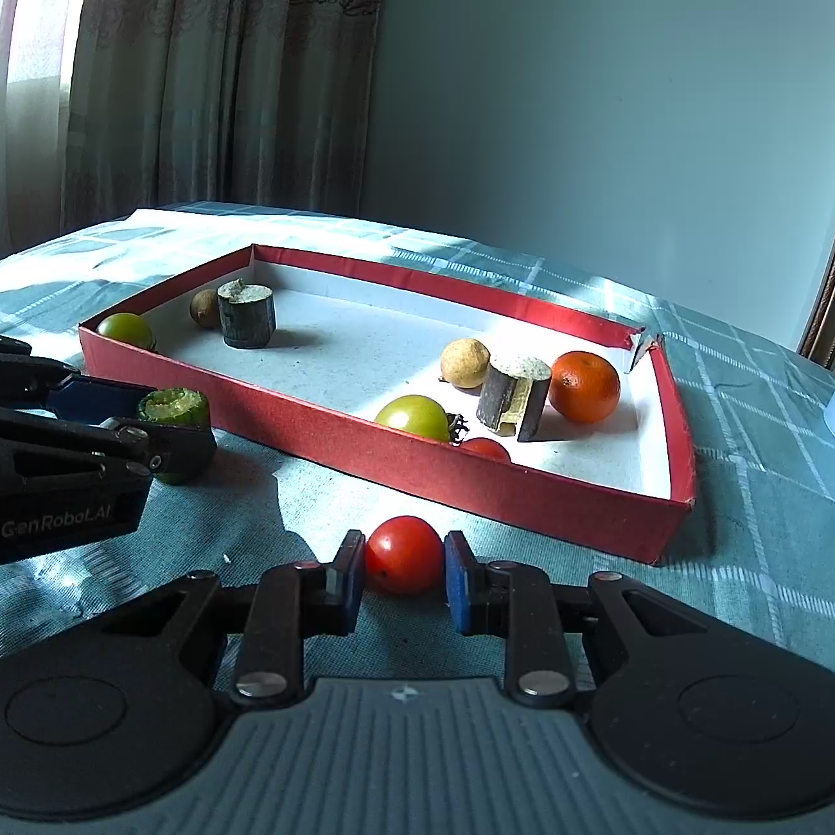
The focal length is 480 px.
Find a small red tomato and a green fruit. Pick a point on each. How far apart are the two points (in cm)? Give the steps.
Small red tomato: at (403, 549), depth ≈ 13.7 cm
Green fruit: at (128, 329), depth ≈ 22.9 cm
Gap in the image plane ≈ 17.6 cm
Depth gap = 22.9 - 13.7 = 9.2 cm
Total distance = √(gap in the image plane² + depth gap²) = √(17.6² + 9.2²) = 19.9 cm
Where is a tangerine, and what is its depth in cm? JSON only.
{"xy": [585, 381], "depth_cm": 24.3}
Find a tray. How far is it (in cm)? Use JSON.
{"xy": [360, 337], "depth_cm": 30.8}
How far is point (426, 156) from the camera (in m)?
1.121
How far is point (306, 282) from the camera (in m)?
0.361
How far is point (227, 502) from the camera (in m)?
0.182
